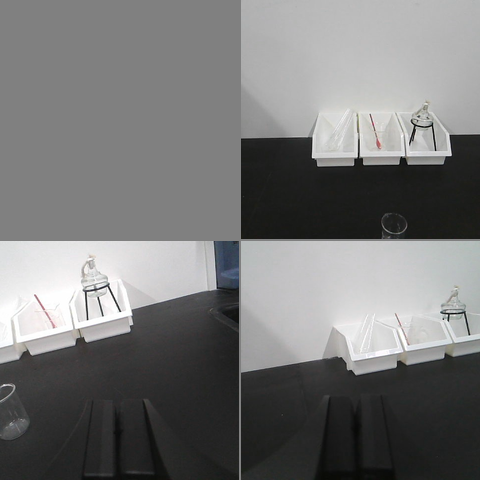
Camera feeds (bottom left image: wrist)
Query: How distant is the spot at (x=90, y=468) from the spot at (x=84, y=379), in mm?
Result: 433 mm
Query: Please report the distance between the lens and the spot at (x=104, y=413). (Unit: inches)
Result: 4.0 in
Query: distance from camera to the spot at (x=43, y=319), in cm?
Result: 75.8 cm
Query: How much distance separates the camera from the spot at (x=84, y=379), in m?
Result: 0.500 m
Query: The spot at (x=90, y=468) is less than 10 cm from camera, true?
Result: yes
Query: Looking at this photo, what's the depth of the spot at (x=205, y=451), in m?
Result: 0.293 m
